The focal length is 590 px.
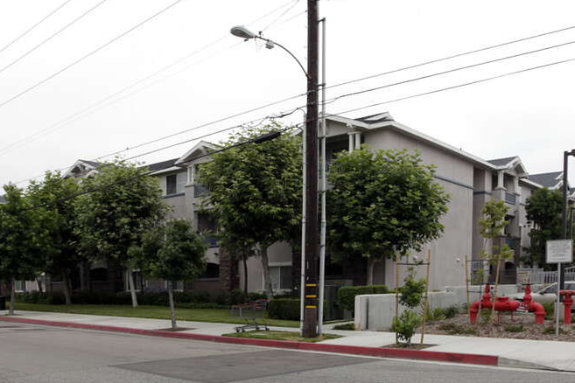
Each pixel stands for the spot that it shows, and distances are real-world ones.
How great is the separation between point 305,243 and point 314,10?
632 cm

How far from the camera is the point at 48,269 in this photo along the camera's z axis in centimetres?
3576

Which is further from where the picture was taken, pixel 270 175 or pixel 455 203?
pixel 455 203

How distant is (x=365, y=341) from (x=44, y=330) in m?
11.9

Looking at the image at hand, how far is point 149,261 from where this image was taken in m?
21.9

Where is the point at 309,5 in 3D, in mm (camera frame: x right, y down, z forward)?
(579, -5004, 16375)

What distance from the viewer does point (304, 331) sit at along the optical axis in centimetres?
1629

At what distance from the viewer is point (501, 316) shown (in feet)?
66.8

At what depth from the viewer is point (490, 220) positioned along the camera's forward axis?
17.4 meters

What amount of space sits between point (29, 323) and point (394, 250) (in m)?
16.0

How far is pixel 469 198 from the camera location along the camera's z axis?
36.3m

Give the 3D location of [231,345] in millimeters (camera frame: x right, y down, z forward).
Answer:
(-1539, 4239, 15876)

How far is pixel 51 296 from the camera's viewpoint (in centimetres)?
4034

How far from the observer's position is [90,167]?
42.1 metres

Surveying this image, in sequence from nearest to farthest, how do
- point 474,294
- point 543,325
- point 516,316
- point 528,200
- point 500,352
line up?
point 500,352, point 543,325, point 516,316, point 474,294, point 528,200

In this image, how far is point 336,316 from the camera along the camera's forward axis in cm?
2195

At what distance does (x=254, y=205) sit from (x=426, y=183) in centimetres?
743

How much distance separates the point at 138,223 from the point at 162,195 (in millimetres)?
3632

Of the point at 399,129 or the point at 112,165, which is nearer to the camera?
the point at 399,129

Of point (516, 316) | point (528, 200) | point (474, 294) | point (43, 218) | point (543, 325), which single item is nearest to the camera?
point (543, 325)

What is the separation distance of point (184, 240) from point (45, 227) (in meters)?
14.3

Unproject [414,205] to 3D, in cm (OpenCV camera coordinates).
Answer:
(527, 64, 2472)

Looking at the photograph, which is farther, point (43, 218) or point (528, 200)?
point (528, 200)
